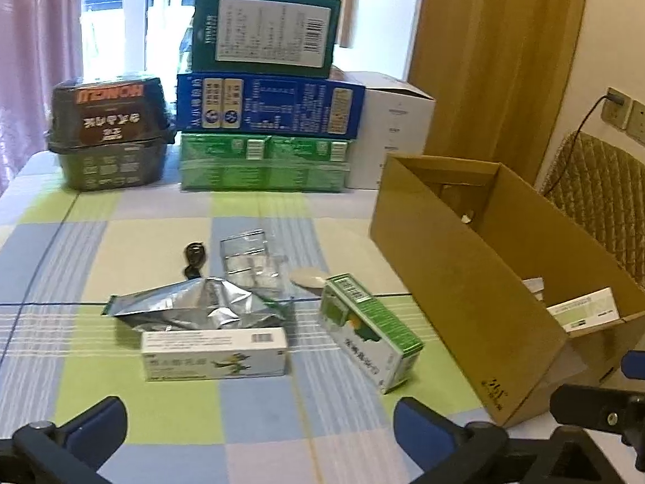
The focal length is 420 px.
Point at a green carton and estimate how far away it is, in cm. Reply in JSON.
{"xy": [373, 332], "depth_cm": 36.2}
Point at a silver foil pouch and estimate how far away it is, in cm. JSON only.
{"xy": [192, 310], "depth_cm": 39.1}
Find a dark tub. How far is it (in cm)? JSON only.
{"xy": [108, 135], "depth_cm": 54.0}
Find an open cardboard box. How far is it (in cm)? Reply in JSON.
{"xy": [454, 274], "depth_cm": 39.3}
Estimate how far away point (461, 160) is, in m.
0.513
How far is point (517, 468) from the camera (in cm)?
7.5
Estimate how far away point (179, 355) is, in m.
0.344
